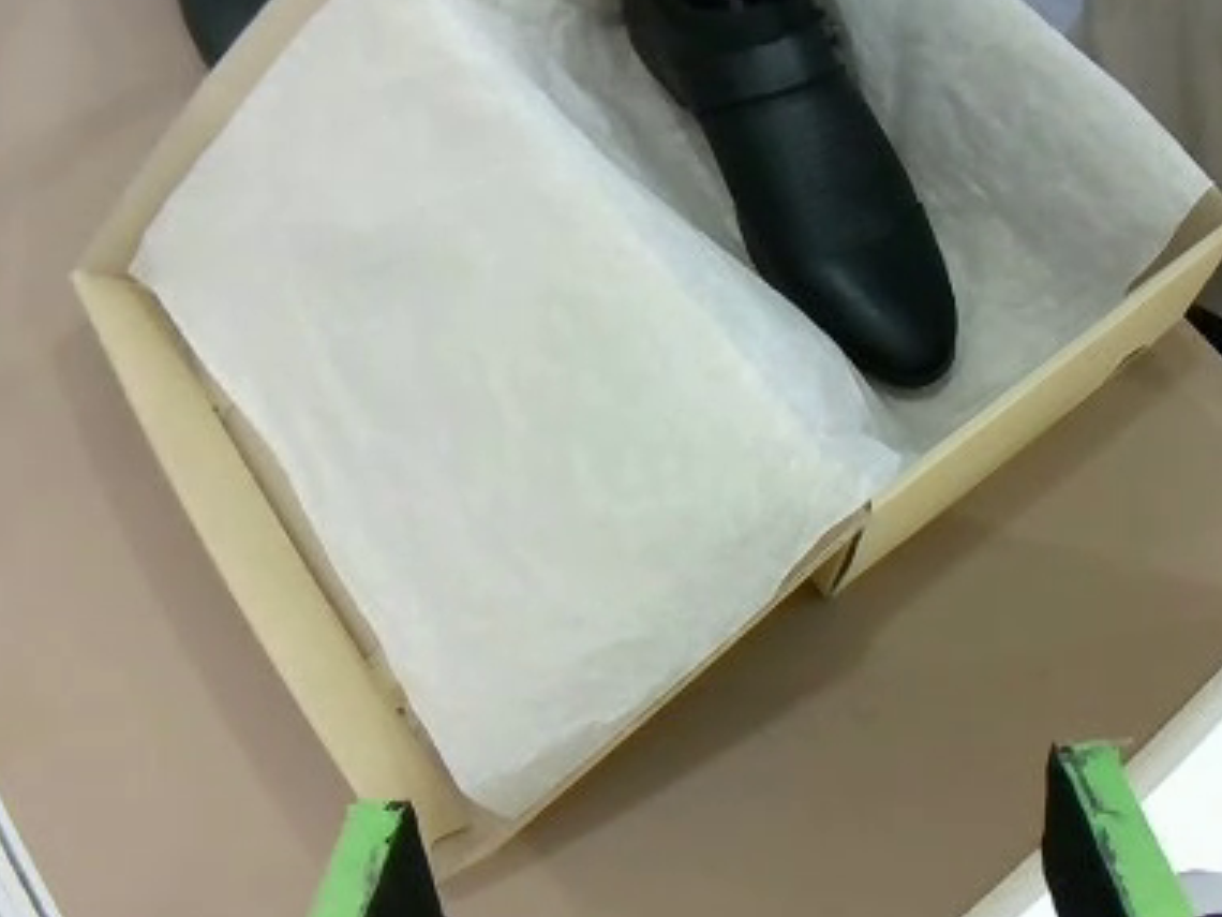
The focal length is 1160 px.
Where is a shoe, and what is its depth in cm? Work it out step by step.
Location: (731, 33)
Endpoints: (725, 173), (863, 96)
Span in the image = √((863 - 725)² + (173 - 96)²) = 158 px
Physical span ≈ 7.2 cm
Distance = focal length · physical span / span in the image = 1160 · 7.2 / 158 = 52.9 cm
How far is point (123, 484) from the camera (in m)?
0.495
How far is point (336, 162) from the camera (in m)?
0.482
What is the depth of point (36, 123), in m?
0.580
